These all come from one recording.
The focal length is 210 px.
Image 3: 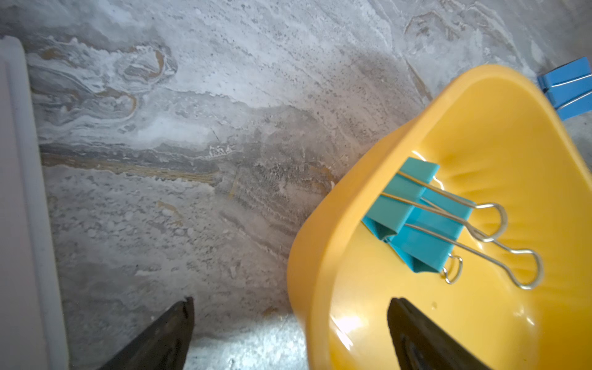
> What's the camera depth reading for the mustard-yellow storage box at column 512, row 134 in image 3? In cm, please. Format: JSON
{"value_cm": 10.4}
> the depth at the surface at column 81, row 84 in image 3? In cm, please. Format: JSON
{"value_cm": 9.7}
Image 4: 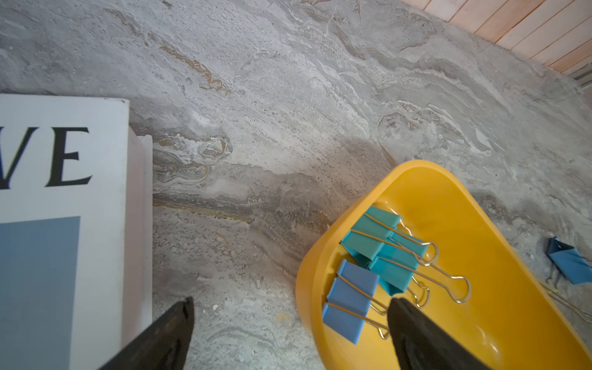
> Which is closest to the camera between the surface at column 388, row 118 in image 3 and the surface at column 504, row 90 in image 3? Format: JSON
{"value": "surface at column 504, row 90 in image 3"}
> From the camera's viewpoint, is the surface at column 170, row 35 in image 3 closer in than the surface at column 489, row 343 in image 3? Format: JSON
{"value": true}
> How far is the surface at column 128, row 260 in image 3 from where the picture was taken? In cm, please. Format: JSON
{"value_cm": 9.8}
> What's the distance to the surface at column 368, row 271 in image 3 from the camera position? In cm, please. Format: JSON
{"value_cm": 13.4}
